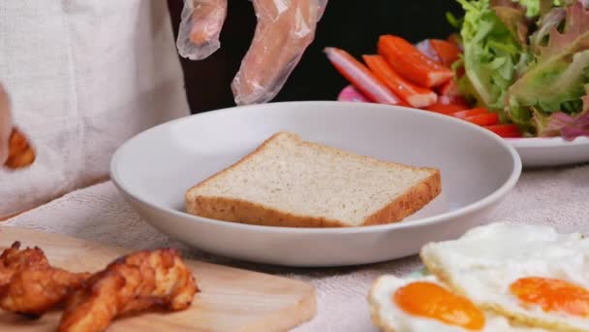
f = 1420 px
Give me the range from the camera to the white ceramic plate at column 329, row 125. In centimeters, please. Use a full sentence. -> The camera is separated from the white ceramic plate at column 329, row 125 by 83.5 centimeters.
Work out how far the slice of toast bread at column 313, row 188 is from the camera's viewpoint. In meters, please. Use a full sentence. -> Measured from the camera, the slice of toast bread at column 313, row 188 is 0.736 meters away.
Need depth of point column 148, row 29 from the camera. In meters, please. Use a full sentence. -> Point column 148, row 29 appears at a camera distance of 0.894 meters.
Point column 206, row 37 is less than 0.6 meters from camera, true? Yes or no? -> No.
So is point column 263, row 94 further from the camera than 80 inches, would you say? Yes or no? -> No.
